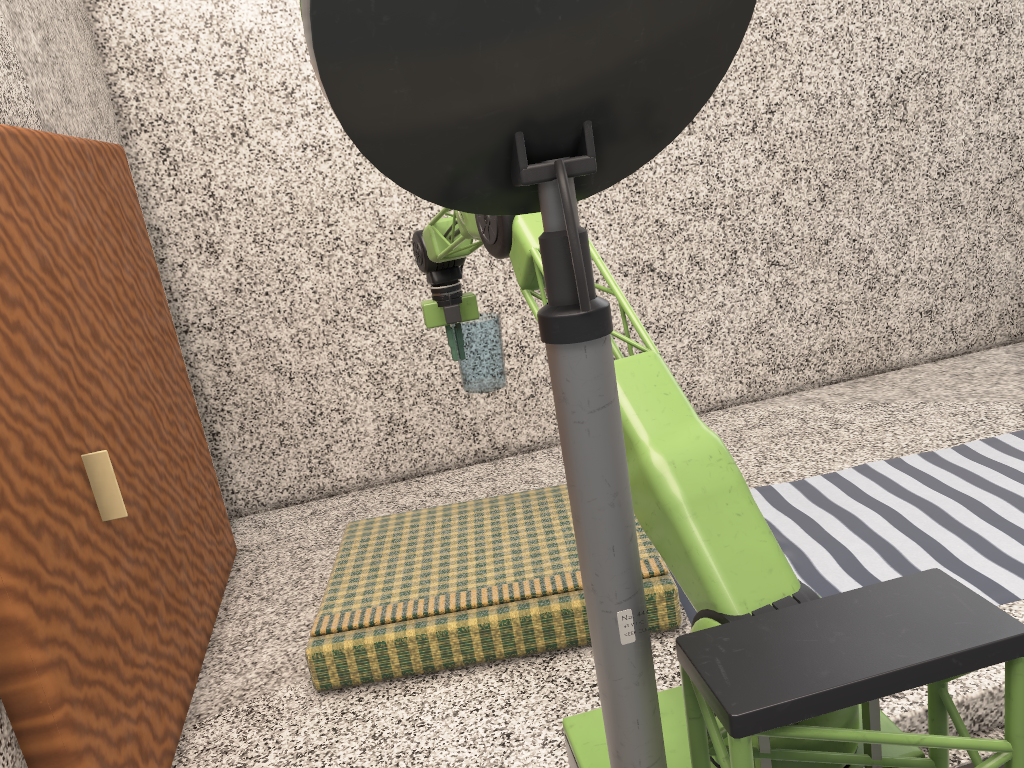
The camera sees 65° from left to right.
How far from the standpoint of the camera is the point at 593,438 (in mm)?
632

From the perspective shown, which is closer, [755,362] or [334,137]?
[334,137]

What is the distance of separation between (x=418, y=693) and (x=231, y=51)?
172.3 cm

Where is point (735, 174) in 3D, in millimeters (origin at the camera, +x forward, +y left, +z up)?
(2526, -703, 659)

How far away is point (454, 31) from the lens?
19.89 inches

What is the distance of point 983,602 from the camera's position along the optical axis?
0.724 meters

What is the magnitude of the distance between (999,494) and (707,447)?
1.280 meters

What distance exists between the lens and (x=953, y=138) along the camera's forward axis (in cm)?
264.0

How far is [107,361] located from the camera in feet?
4.965

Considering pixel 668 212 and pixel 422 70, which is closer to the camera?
pixel 422 70

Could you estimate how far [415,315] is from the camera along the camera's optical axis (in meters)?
2.436

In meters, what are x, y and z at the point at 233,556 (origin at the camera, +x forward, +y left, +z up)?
(2.175, 0.754, -0.467)

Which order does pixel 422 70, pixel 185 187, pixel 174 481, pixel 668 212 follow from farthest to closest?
1. pixel 668 212
2. pixel 185 187
3. pixel 174 481
4. pixel 422 70

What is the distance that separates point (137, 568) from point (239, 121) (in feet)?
4.296

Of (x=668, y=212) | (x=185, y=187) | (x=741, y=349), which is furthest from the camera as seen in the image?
(x=741, y=349)

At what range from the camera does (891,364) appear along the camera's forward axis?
2798 millimetres

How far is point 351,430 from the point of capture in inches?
97.73

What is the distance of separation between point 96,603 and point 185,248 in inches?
50.61

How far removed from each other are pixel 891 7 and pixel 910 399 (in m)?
1.219

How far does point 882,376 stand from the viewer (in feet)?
9.015

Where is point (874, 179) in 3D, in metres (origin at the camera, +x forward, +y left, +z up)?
(2.621, -1.182, 0.667)

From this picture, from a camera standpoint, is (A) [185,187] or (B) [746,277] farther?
(B) [746,277]

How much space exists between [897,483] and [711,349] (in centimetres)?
81.7
